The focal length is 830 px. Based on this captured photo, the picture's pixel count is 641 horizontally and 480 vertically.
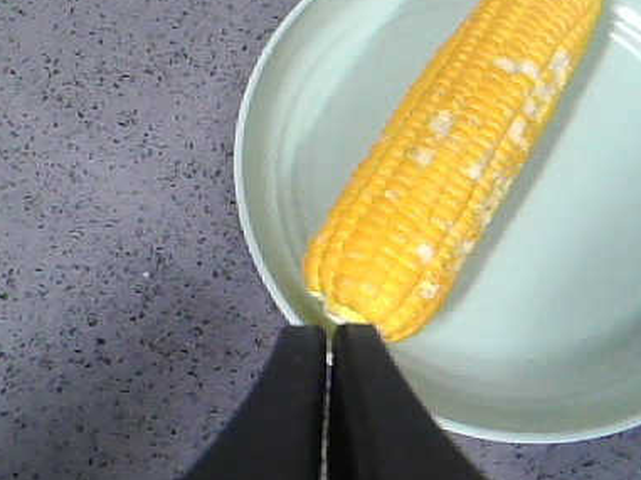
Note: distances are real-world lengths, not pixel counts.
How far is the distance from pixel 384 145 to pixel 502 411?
0.089m

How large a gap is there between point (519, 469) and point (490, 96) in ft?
0.389

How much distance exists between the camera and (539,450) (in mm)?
273

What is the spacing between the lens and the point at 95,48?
31.8cm

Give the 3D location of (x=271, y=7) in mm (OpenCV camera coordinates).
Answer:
(-20, -94, 330)

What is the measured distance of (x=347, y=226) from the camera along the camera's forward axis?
0.236 meters

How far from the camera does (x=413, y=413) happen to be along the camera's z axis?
9.2 centimetres

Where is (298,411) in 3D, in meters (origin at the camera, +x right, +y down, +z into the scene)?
(-0.002, 0.019, 0.092)

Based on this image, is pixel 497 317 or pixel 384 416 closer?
pixel 384 416

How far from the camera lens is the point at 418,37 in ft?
1.042

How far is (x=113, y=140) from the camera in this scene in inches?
12.02

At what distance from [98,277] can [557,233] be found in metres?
0.163

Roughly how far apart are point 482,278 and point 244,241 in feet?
0.278

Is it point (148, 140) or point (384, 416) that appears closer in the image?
point (384, 416)

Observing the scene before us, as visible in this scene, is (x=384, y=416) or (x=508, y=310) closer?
(x=384, y=416)

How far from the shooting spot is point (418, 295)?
229 millimetres

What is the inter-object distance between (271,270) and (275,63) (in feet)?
0.257

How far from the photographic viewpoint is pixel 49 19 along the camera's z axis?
322mm

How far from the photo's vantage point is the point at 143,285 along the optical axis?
290 mm

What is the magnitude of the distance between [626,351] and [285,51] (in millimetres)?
153

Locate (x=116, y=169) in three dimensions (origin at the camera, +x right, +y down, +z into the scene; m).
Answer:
(-0.074, -0.026, 0.302)
